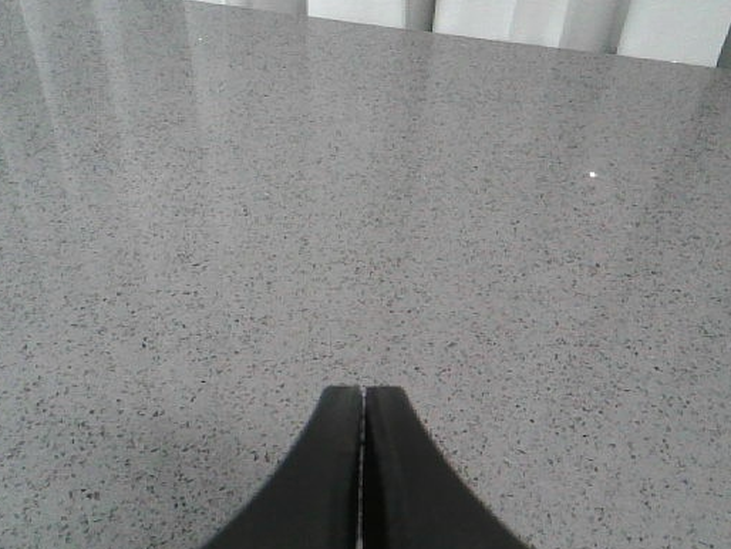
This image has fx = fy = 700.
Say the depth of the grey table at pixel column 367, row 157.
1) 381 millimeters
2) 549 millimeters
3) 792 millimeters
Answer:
2) 549 millimeters
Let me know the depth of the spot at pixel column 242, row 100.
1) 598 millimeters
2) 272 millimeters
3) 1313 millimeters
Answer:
1) 598 millimeters
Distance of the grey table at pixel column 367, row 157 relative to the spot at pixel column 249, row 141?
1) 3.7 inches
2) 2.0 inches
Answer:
1) 3.7 inches
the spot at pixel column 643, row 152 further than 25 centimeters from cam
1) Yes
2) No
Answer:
1) Yes
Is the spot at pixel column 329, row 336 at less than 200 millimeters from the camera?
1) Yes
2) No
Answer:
2) No
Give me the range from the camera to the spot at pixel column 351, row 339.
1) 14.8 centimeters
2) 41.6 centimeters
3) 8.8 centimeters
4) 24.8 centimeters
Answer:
2) 41.6 centimeters
